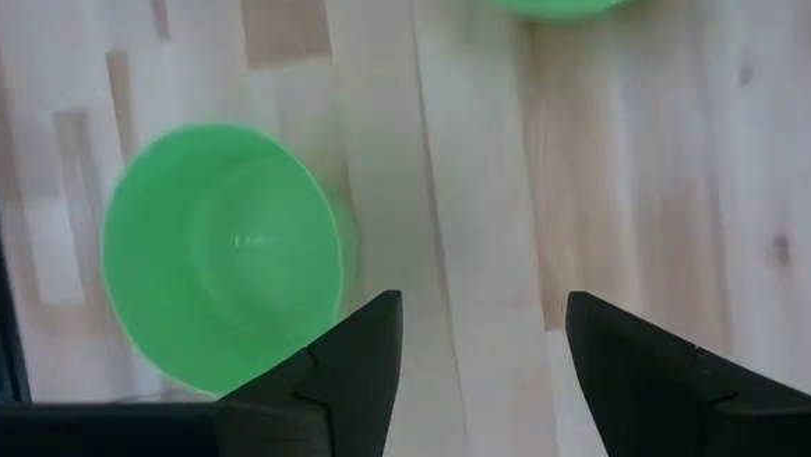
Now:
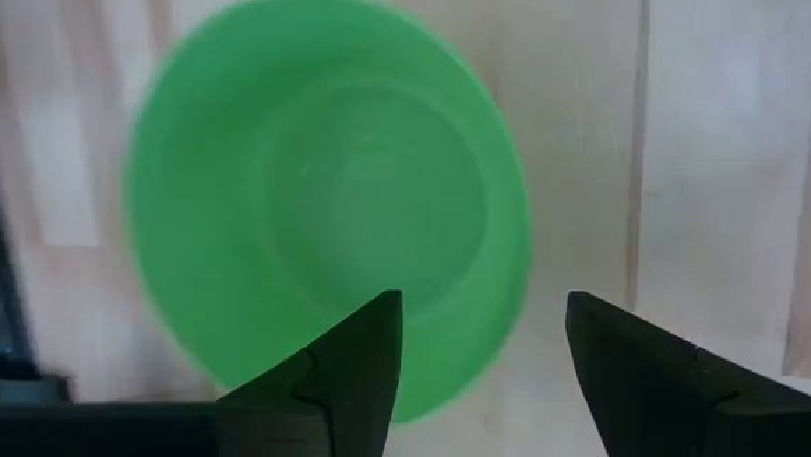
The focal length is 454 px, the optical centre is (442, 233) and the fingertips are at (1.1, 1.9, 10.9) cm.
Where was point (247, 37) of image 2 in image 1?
[179, 150]
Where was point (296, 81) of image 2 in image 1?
[215, 174]
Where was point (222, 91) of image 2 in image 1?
[166, 183]
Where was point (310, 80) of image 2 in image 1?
[224, 172]
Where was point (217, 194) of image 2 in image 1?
[168, 253]
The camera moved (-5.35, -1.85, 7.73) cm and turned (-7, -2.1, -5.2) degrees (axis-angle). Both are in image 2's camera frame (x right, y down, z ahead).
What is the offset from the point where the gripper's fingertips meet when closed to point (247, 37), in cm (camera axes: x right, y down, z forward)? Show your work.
In image 1: (179, 150)
Lens distortion: too large to triangulate
Depth by eye: about 12.4 cm
Right of the camera = (x - centre x) * depth / focal length = (247 - 442) * 12.4 / 454 = -5.3 cm
Down from the camera = (y - centre y) * depth / focal length = (37 - 233) * 12.4 / 454 = -5.4 cm
From the fingertips = (right, down, depth) - fingertips = (-5.3, -5.4, 12.4) - (1.1, 1.9, 10.9) = (-6.4, -7.3, 1.5) cm
If I closed now, would that point be between the fingertips? no
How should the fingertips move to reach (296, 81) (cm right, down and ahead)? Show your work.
In image 1: (215, 174)
Lens distortion: small
Without the rotation = (215, 174) rotated by (7, 2.1, 5.2) degrees = (239, 98)
Disparity in x = 239 - 296 = -57 px
Pixels from centre = 239 - 442 = -203 px
Depth = (focal length * move right - pixels from centre * move ahead) / disparity = (454 * (-5.35) - (-203) * 7.73) / (-57) = (-2428.9 - (-1569.19)) / (-57) = -859.71 / (-57) = 15.1 cm
Right of the camera = (x - centre x) * depth / focal length = (296 - 442) * 15.1 / 454 = -4.9 cm
Down from the camera = (y - centre y) * depth / focal length = (81 - 233) * 15.1 / 454 = -5.1 cm
From the fingertips = (right, down, depth) - fingertips = (-4.9, -5.1, 15.1) - (1.1, 1.9, 10.9) = (-6.0, -7.0, 4.2) cm
If I closed now, would that point be between the fingertips? no
